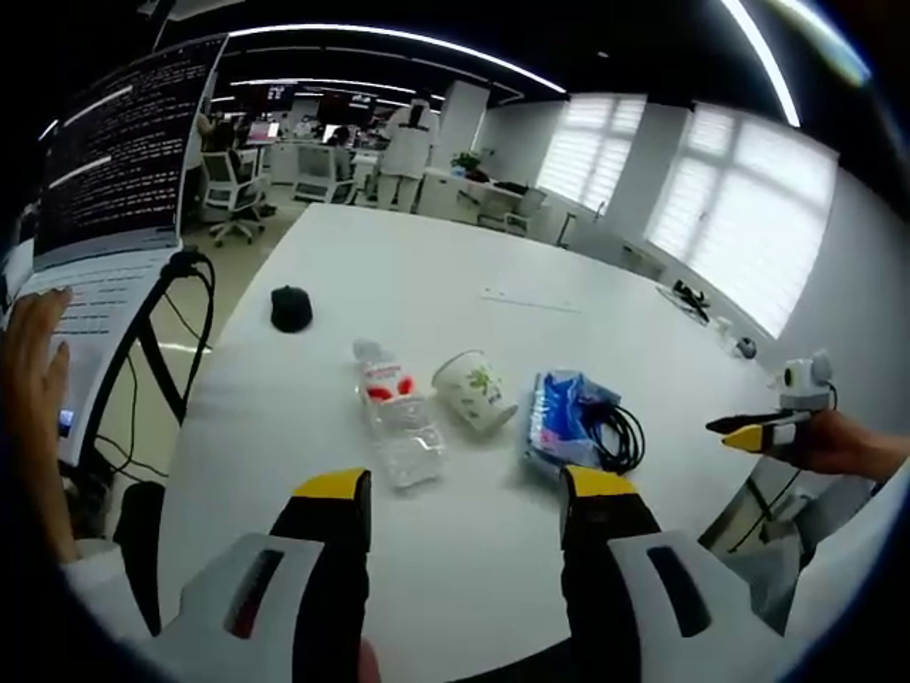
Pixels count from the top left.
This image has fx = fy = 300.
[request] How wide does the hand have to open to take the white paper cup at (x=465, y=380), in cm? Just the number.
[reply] 6.0
